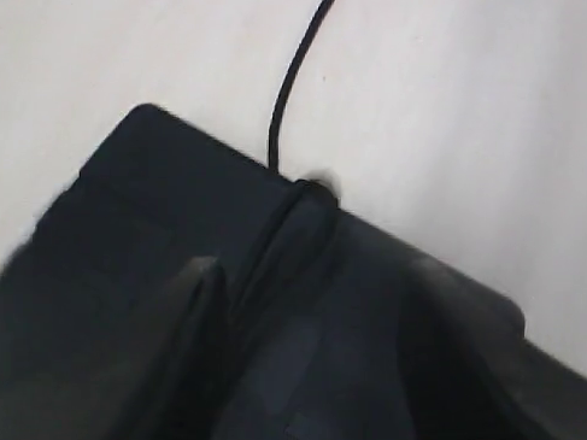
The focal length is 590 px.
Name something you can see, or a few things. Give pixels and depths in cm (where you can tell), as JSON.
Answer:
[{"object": "black cord", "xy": [289, 82]}, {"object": "case", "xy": [118, 222], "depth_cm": 36.4}]

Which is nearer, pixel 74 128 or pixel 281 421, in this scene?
pixel 281 421

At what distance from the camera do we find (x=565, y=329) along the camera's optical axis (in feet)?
1.129

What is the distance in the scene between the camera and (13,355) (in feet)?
1.141

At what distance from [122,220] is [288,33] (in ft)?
0.617

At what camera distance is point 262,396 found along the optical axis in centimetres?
33.0

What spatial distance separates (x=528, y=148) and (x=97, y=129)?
311 mm

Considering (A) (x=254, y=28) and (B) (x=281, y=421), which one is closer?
(B) (x=281, y=421)

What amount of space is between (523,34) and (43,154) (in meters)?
0.363

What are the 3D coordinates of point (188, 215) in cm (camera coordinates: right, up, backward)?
(-6.2, 0.3, -35.6)

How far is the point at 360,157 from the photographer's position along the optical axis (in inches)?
15.74

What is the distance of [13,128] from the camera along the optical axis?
476 millimetres

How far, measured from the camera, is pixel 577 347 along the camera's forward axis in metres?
0.340

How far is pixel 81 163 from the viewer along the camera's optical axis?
44.8cm

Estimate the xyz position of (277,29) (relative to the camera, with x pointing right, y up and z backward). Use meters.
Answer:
(-0.012, 0.145, -0.443)

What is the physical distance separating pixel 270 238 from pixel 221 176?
0.167 feet

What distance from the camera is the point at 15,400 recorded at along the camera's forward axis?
76mm
